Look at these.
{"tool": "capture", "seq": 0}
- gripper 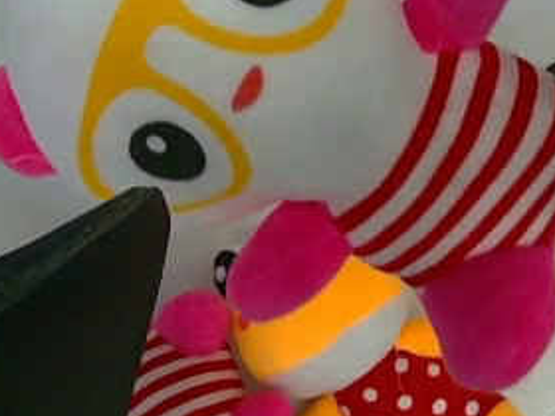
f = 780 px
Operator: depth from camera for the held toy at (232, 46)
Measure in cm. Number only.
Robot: 19.2
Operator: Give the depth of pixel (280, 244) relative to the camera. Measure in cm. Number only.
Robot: 22.5
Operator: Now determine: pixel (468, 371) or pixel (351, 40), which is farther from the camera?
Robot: pixel (468, 371)
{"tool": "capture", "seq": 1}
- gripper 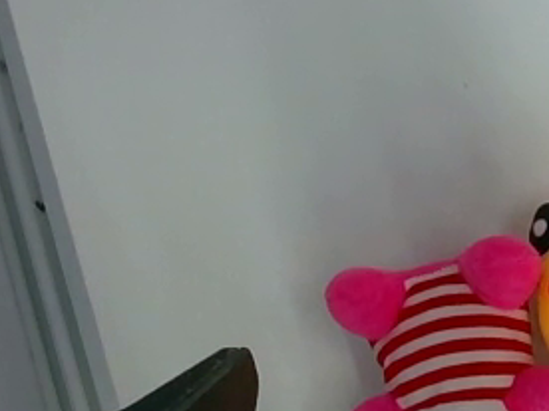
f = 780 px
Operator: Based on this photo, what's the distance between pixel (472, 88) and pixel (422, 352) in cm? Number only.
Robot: 16.7
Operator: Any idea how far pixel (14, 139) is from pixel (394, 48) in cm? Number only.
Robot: 27.3
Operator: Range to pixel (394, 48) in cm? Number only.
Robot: 47.5
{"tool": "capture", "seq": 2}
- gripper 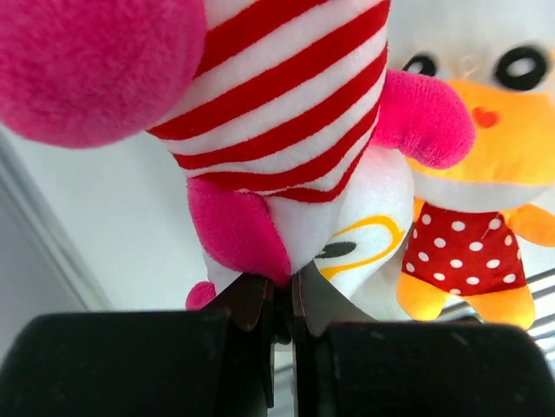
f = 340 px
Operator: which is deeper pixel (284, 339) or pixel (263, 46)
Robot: pixel (284, 339)
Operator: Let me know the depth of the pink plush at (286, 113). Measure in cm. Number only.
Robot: 8.3
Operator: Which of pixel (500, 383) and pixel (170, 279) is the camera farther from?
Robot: pixel (170, 279)
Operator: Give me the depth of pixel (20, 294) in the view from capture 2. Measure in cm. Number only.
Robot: 33.0
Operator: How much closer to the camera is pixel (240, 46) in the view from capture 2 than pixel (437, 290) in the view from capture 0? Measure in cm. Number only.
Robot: 16.8
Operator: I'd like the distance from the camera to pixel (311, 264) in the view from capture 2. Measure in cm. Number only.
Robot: 11.3
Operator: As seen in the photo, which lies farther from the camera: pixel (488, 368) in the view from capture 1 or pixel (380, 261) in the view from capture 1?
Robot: pixel (380, 261) in the view from capture 1
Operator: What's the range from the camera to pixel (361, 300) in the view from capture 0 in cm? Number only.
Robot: 43.0
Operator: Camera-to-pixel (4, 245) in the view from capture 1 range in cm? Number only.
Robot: 57.6
